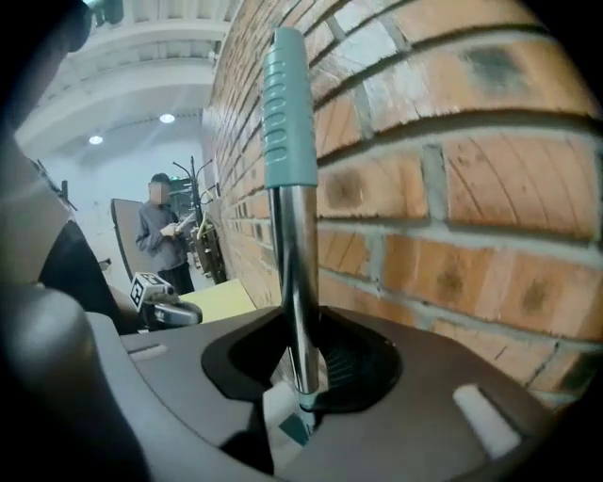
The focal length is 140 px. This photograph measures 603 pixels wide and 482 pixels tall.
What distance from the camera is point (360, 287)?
0.140 metres

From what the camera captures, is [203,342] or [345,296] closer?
[203,342]

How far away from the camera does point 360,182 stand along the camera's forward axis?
113mm

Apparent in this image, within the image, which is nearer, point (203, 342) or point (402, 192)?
point (203, 342)

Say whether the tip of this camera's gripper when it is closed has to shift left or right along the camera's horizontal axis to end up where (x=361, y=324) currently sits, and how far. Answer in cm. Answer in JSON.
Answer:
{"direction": "right", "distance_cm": 4.1}

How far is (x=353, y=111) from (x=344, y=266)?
15.3cm

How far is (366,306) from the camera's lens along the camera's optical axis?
137mm

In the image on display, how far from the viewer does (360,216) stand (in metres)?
0.122

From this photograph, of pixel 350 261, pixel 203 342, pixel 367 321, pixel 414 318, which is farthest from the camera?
pixel 350 261

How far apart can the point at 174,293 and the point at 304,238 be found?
385 millimetres

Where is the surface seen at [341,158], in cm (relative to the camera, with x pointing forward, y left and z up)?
(12.1, -3.8, 7.5)

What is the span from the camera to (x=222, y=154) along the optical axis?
593 millimetres

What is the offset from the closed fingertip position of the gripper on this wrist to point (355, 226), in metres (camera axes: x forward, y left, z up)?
(0.022, -0.058, 0.064)

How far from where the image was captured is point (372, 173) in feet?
0.335

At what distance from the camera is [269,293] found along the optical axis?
0.423 metres

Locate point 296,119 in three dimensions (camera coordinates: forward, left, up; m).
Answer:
(0.060, 0.003, 0.061)

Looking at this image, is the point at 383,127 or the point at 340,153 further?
the point at 340,153

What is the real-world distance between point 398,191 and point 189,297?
1221mm

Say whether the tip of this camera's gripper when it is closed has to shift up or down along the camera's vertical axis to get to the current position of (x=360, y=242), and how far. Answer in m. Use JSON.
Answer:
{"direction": "up", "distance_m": 0.049}

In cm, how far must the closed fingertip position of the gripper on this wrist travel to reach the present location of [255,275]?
45.7

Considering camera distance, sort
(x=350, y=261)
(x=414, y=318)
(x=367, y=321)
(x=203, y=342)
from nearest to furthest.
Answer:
1. (x=203, y=342)
2. (x=367, y=321)
3. (x=414, y=318)
4. (x=350, y=261)

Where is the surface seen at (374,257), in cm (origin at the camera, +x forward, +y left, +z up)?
(11.9, -6.6, -1.7)

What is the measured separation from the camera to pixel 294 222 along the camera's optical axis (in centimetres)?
7.0

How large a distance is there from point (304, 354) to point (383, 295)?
87 mm

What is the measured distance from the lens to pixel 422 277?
0.087 m

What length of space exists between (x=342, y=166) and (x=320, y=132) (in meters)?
0.049

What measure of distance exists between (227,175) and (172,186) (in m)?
6.041
